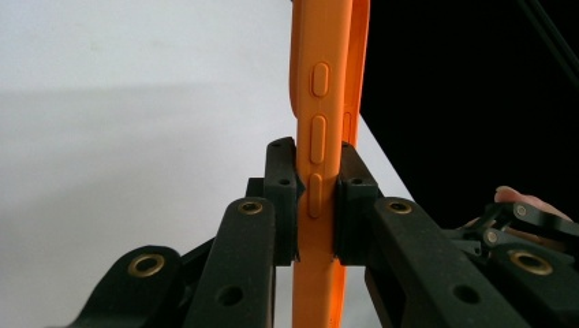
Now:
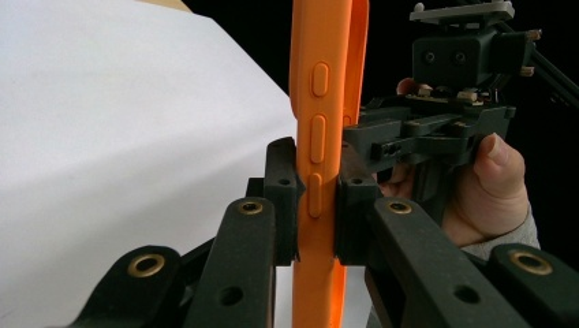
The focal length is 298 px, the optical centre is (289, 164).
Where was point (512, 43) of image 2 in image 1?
moved
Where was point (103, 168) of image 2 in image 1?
[201, 141]
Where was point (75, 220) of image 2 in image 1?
[181, 187]
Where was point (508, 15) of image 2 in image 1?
moved
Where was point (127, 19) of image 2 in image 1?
out of view
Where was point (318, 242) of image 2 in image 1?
moved
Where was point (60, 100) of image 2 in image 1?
[173, 67]
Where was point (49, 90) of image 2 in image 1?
[165, 56]
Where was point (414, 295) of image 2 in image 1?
on the gripper
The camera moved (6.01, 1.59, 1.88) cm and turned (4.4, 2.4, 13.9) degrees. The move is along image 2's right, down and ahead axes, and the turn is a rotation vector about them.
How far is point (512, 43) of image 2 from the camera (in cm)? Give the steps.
Same point in image 1: it moved, so can't triangulate
Depth ≈ 16.3 cm
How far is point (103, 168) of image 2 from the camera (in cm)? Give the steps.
Same point in image 1: (201, 141)
Lens distortion: small
Without the rotation = (201, 141) rotated by (-4.4, -2.4, -13.9) degrees = (187, 187)
Shift in x = 187 - 103 = 84 px
Pixels from centre = 187 - 289 = -102 px
Depth = (focal length · move right - pixels from centre · move ahead) / shift = (298 · 6.01 - (-102) · 1.88) / 84 = (1790.98 - (-191.76)) / 84 = 1982.74 / 84 = 23.6 cm
